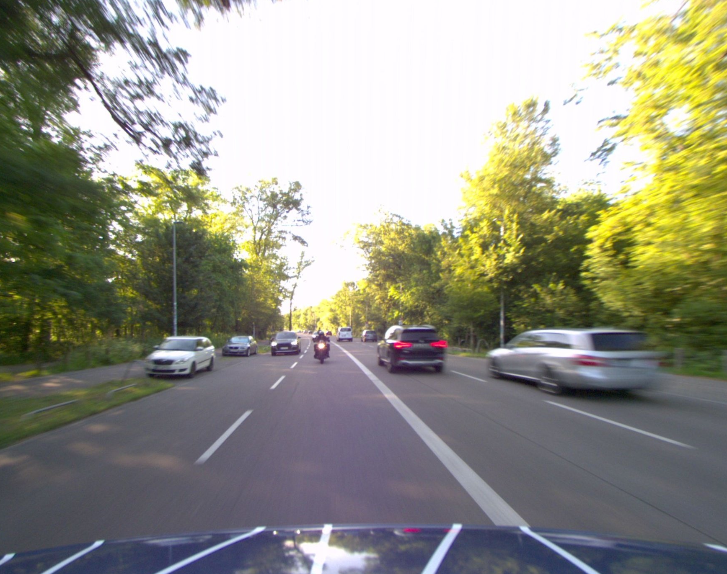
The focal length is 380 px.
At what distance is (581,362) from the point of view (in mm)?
7716

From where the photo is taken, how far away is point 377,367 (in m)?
16.2

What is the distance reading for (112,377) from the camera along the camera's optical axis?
1317 centimetres

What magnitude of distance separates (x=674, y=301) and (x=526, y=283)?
315 inches

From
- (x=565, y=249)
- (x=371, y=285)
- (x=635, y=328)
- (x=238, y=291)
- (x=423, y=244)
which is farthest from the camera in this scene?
(x=371, y=285)

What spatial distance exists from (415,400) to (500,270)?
17.8m

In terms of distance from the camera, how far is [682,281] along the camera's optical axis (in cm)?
1644

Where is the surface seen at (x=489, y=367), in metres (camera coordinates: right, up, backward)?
(5.02, -3.36, -15.92)

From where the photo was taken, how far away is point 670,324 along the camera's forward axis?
17.6m

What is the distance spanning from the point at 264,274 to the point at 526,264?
40481mm

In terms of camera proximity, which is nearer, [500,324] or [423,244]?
[500,324]

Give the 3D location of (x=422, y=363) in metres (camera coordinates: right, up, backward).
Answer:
(1.55, -2.17, -10.65)

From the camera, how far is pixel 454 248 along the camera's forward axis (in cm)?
2729

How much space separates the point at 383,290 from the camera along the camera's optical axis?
64259mm

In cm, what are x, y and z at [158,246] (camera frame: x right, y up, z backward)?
(-1499, 289, -2675)

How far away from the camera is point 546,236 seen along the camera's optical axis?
26241mm

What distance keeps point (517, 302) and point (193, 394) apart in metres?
19.5

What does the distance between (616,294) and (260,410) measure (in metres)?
17.5

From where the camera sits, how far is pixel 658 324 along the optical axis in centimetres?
1779

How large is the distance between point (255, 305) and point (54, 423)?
152 feet

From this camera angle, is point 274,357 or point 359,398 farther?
point 274,357

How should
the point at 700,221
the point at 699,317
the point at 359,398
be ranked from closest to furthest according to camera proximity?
the point at 359,398 < the point at 699,317 < the point at 700,221
